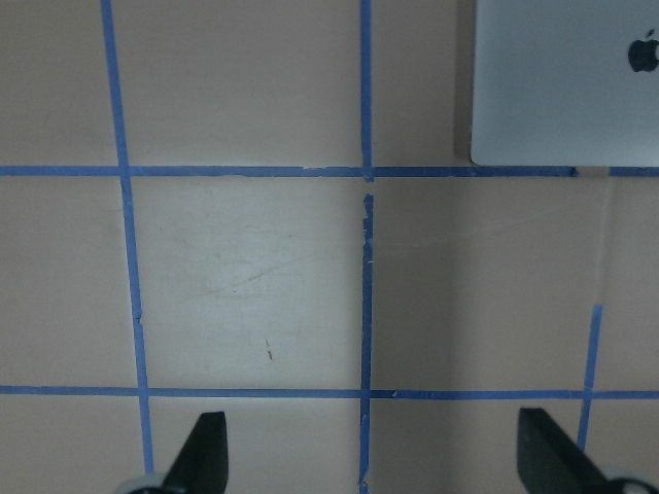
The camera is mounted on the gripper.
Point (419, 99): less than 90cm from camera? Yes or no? Yes.
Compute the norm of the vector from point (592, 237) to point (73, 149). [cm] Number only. 52.5
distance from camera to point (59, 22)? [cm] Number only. 44.5
